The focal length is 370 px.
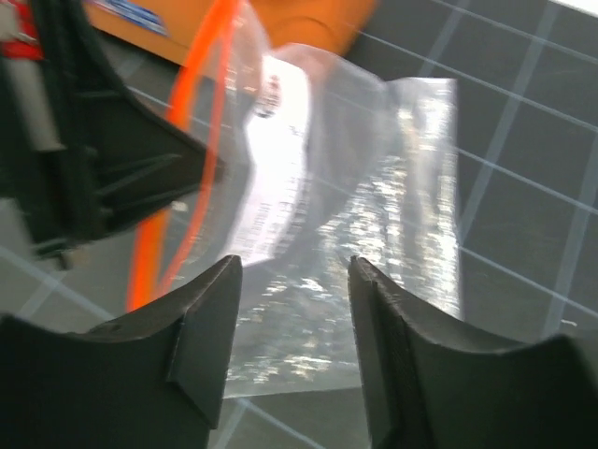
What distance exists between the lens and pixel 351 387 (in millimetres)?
307

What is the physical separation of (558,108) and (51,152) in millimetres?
502

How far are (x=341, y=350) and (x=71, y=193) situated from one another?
0.249 meters

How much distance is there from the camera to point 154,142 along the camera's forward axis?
0.547 ft

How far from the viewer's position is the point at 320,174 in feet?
1.221

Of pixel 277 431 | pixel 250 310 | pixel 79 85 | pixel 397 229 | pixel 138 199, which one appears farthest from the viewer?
pixel 397 229

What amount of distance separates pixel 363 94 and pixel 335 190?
0.122 m

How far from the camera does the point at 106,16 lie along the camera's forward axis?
0.387 m

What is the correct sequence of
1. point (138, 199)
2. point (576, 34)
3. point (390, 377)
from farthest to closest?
point (576, 34) > point (138, 199) > point (390, 377)

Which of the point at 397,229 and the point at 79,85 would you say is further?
the point at 397,229

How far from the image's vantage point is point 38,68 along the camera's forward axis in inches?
4.19

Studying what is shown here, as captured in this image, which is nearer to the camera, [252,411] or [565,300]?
[252,411]

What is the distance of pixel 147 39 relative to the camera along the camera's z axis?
0.390 metres

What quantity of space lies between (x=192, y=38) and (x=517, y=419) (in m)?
0.389

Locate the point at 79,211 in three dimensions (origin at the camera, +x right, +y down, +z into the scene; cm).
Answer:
(-8.8, -0.5, 14.5)

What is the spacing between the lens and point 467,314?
0.332 m

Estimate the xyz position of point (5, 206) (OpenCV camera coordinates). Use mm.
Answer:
(-295, -18, 362)

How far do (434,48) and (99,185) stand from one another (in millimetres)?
443

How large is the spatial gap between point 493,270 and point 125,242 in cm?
35.4

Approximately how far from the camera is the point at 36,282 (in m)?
0.334

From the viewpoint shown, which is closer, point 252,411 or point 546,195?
point 252,411

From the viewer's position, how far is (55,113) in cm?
11.6

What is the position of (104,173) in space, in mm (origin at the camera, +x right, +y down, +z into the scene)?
(-85, -22, 158)
